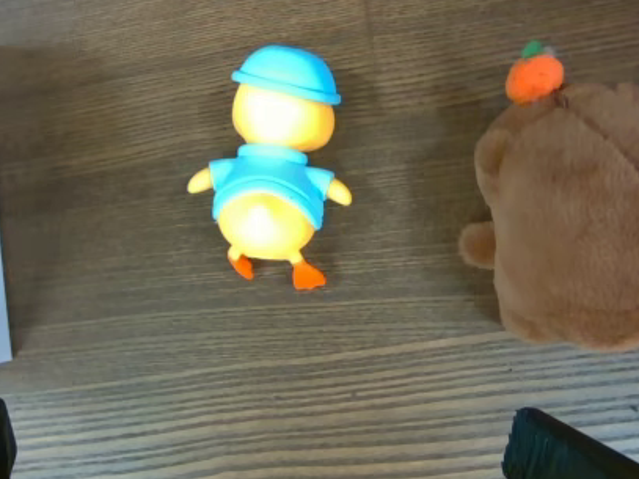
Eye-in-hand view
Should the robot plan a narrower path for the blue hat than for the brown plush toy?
yes

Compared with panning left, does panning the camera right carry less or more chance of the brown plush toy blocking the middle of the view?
more

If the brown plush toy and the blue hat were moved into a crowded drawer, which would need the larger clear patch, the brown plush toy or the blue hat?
the brown plush toy

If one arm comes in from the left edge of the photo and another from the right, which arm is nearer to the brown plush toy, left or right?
right

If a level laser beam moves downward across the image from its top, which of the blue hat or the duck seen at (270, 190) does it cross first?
the blue hat

